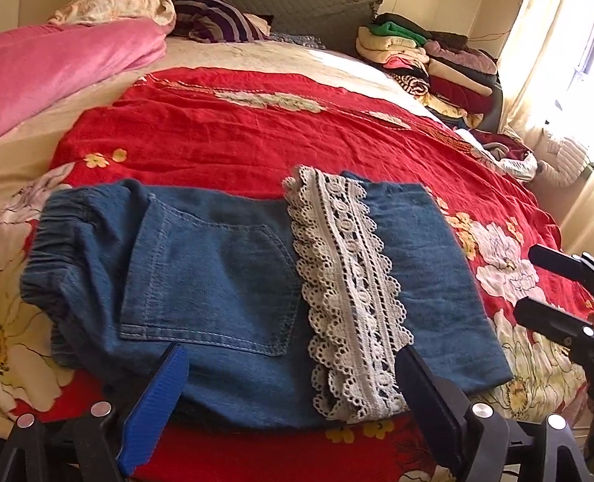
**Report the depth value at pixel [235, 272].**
approx. 19.1cm

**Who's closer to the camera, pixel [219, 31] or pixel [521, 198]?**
pixel [521, 198]

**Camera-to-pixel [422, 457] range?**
approx. 15.5cm

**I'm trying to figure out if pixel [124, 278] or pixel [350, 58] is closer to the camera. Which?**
pixel [124, 278]

